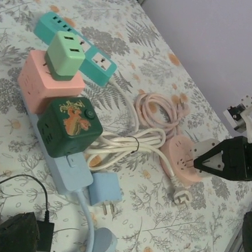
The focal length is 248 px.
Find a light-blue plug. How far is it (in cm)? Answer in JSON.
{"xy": [106, 191], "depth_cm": 34.2}
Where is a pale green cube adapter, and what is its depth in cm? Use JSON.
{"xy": [67, 54], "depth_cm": 27.5}
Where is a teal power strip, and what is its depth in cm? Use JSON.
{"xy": [91, 51], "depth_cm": 46.6}
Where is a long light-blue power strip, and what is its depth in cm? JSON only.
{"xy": [70, 172], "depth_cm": 32.4}
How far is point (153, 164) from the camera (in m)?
0.46
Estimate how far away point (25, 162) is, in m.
0.32
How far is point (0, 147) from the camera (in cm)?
31.2
